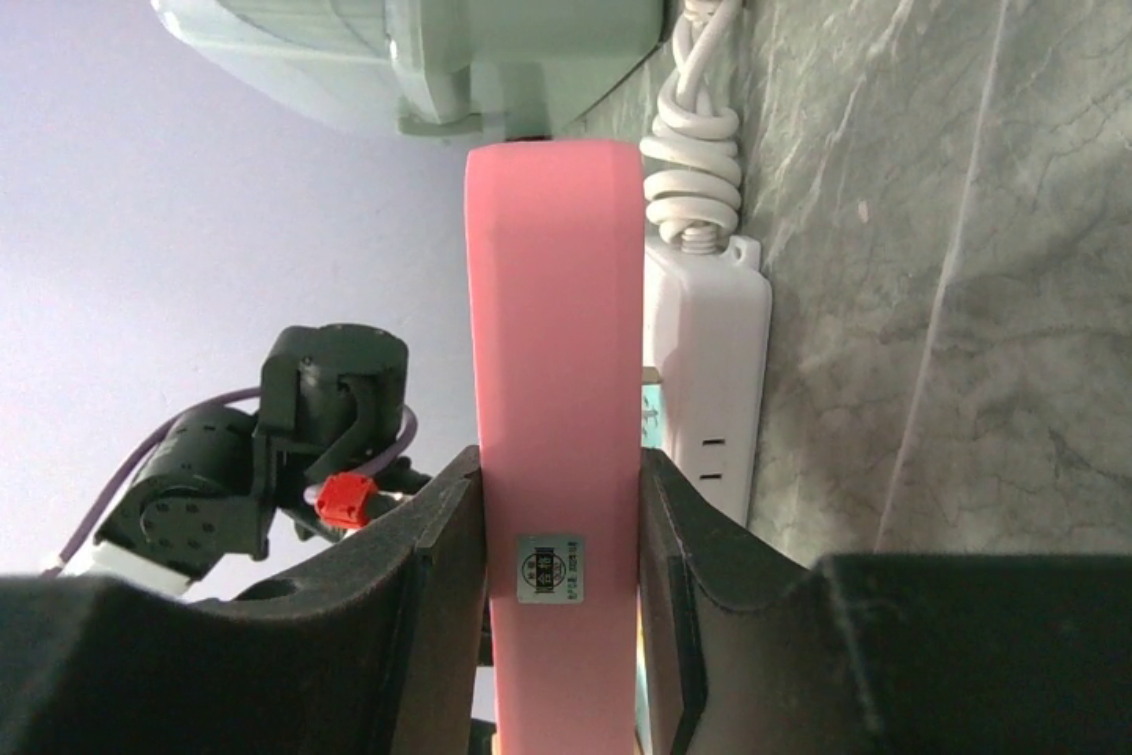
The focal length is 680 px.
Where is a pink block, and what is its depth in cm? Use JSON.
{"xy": [554, 203], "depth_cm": 11.3}
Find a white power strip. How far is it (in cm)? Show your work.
Position in the image: (708, 290)
Edges: (660, 379), (764, 381)
Span in pixels = √((764 - 660)² + (381 - 379)²) = 104 px
True span ≈ 3.4 cm
Depth = focal length × true span / span in pixels = 680 × 3.4 / 104 = 22.2 cm
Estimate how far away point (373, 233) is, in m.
0.795
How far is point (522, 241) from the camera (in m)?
0.114
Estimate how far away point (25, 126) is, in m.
0.718
